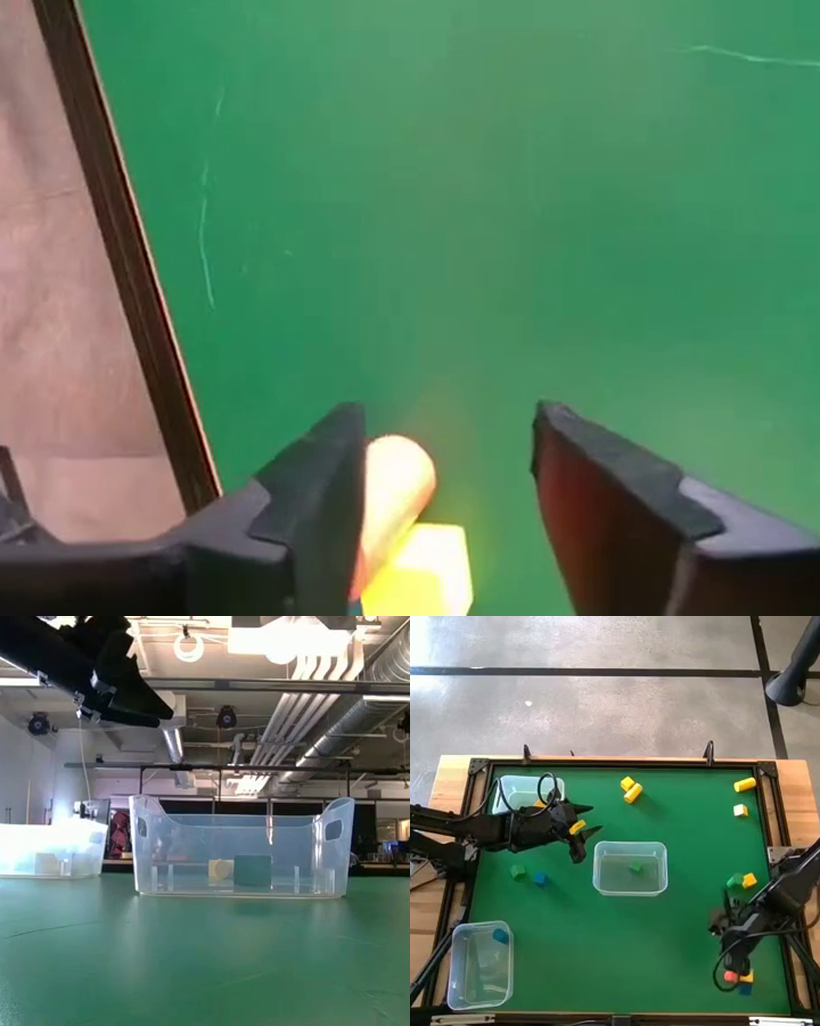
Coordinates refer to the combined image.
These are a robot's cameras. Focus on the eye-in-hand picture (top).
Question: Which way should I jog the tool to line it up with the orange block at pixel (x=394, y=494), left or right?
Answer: Left.

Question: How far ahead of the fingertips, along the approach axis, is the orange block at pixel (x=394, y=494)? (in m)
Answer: 0.062 m.

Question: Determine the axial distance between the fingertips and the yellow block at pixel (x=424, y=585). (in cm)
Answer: 5.2 cm.

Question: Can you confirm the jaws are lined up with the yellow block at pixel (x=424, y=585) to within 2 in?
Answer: No.

